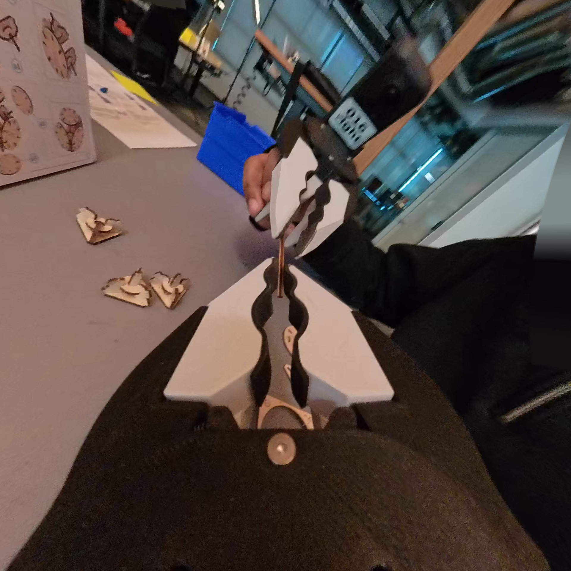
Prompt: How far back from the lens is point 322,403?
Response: 0.07 m

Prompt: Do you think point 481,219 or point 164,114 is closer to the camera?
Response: point 164,114

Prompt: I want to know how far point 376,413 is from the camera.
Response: 0.06 m

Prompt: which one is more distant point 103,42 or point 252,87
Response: point 252,87

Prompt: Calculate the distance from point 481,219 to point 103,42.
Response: 3.53 m

